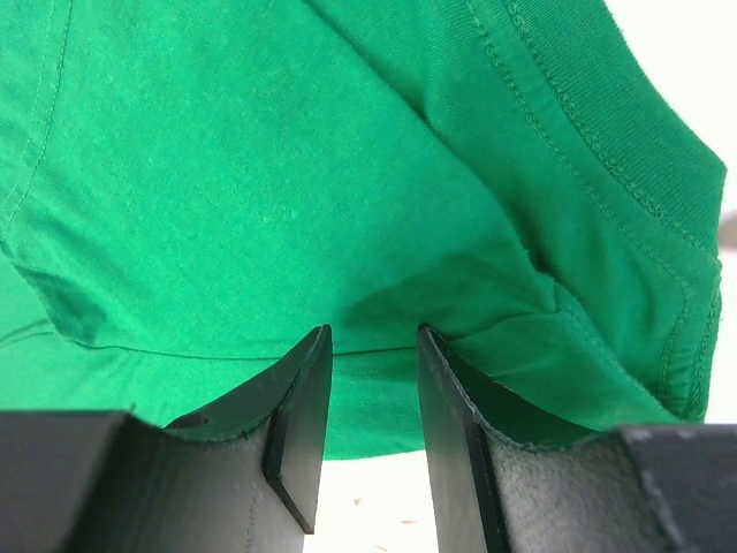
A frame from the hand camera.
Q1. How far does the arm still need to advance before the fingertips are even with the green cloth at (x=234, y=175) (cm)? Digits only.
A1. 3.8

Q2. The green cloth, relative to the gripper: left side or right side?
A2. left

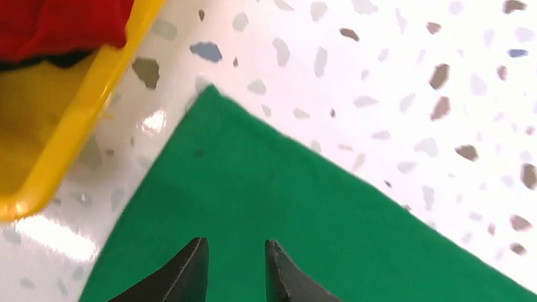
Q3. How far does the arm still need to advance before the fingertips are even with the green cloth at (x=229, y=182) (cm)? Digits only.
A3. 7.3

Q4. The yellow tray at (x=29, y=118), relative to the gripper: left side or right side?
A4. left

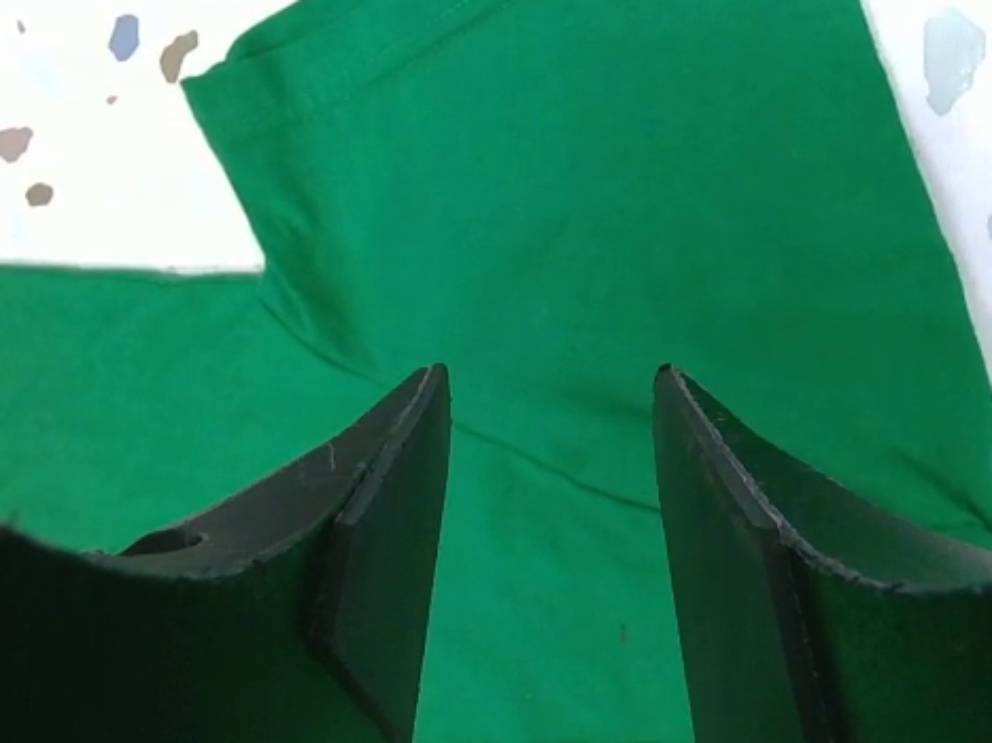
Q5. How far does the arm still need to advance before the fingertips are even with the green cloth at (x=574, y=147) (cm)? Digits only.
A5. 8.1

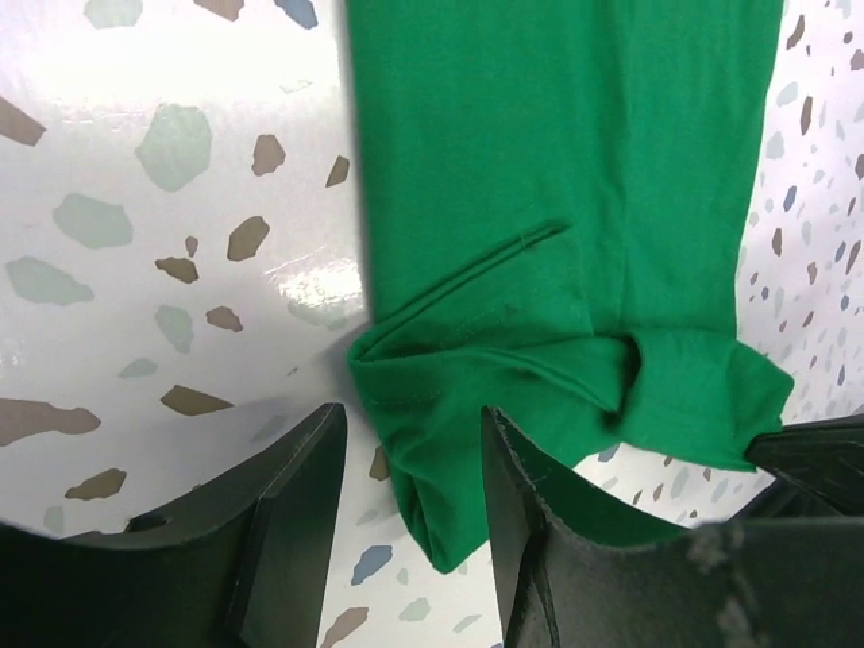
Q6. How far does the arm still need to advance before the fingertips are even with the green cloth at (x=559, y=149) (cm)? Digits only.
A6. 9.5

